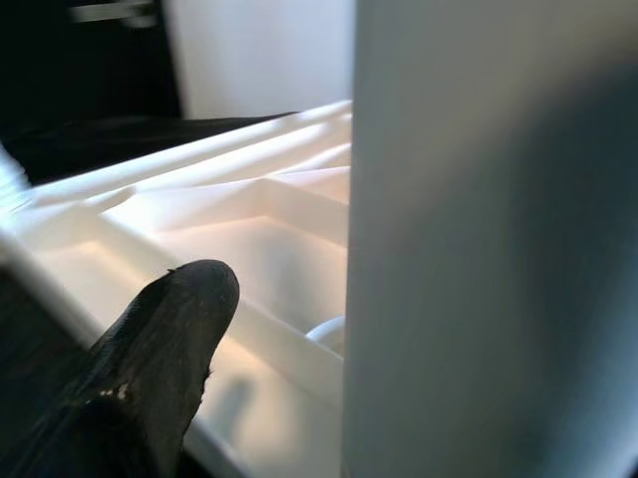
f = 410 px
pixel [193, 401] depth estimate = 8 centimeters.
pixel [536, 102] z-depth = 9 centimeters.
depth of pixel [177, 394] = 7 centimeters.
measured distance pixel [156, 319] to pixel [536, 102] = 9 centimeters.
